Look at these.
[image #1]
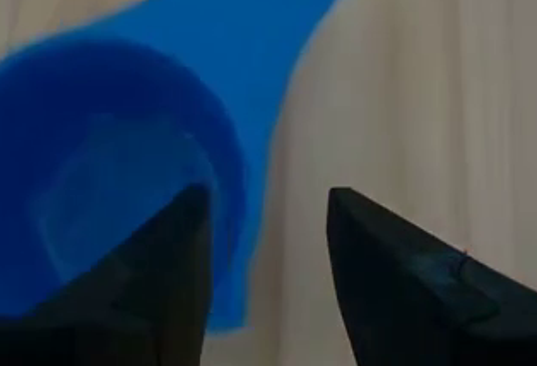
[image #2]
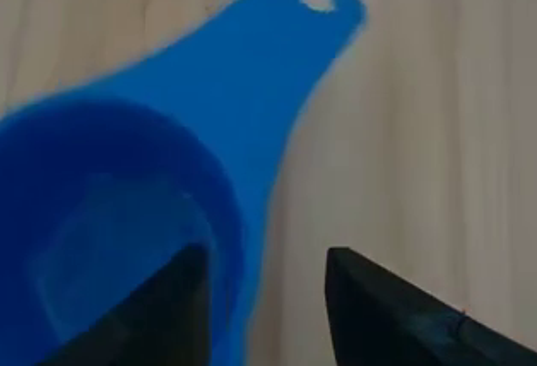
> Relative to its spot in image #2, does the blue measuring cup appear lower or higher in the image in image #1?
higher
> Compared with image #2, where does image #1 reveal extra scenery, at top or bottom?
bottom
